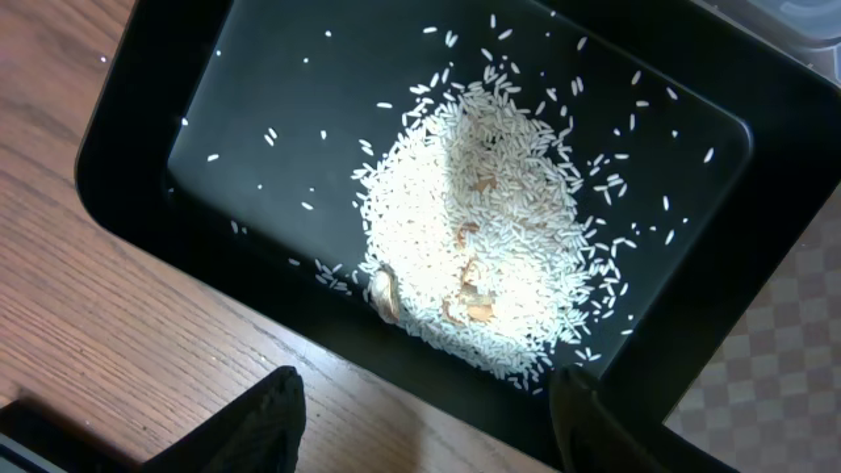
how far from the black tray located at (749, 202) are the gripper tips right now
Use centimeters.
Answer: 18.4cm
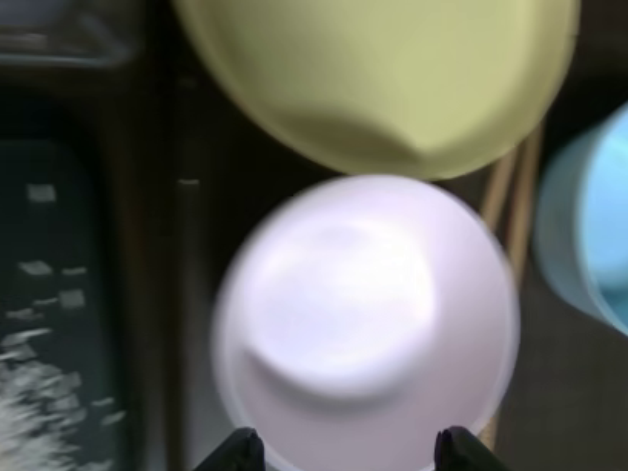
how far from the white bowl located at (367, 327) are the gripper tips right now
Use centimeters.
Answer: 13.9cm
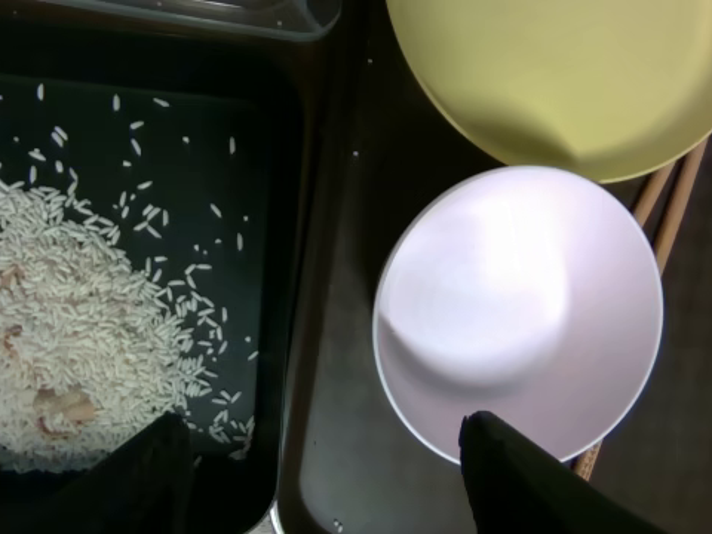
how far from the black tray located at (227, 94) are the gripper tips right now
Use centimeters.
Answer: 15.9cm
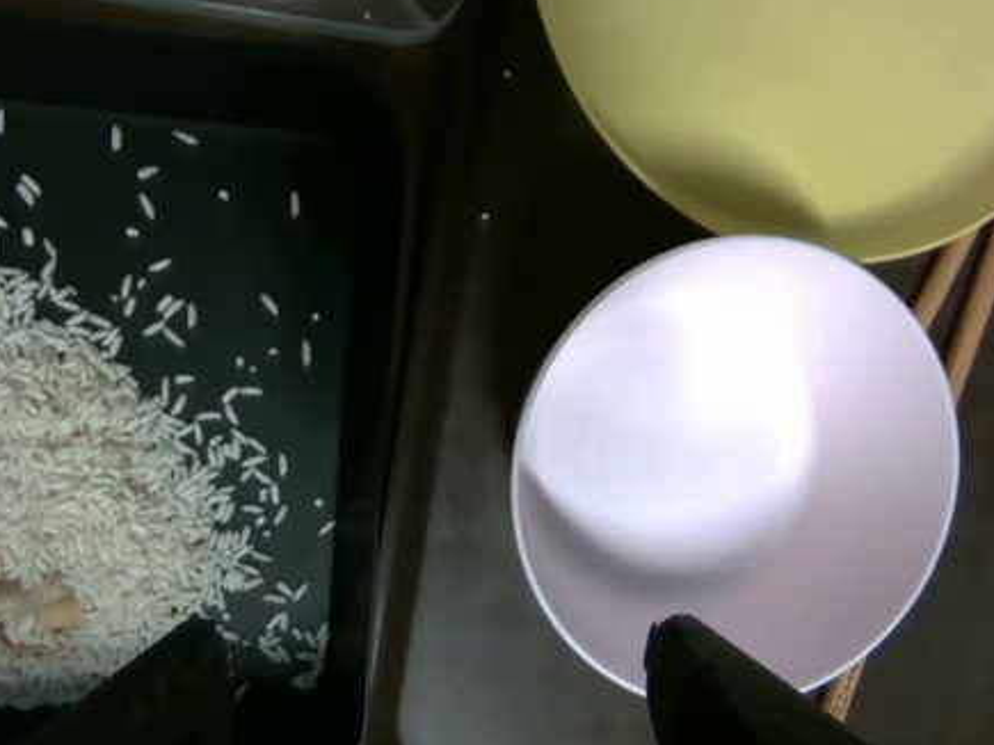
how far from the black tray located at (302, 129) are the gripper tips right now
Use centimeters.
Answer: 15.8cm
